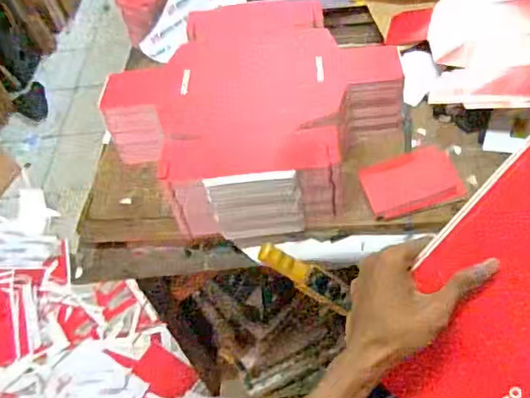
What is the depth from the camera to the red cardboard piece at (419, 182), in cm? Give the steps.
Edge pixels: (365, 196), (456, 169)
Actual size parallel to the image plane ≈ 15.0 cm
Apparent size = √((456 − 365)² + (196 − 169)²) = 95 px
Focal length ≈ 530 px
Distance = focal length × actual size / apparent size = 530 × 15.0 / 95 = 83.7 cm
